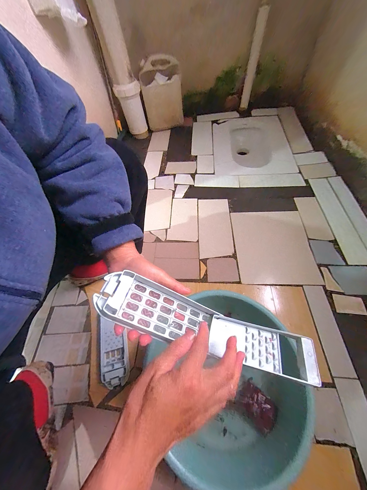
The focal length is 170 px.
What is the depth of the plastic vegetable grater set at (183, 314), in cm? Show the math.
Opposite edges: (93, 294), (320, 379)
Actual size ≈ 35.9 cm
Size in pixels = √((320 - 93)² + (379 - 294)²) = 242 px
Distance = focal length · actual size / size in pixels = 170 · 35.9 / 242 = 25.2 cm
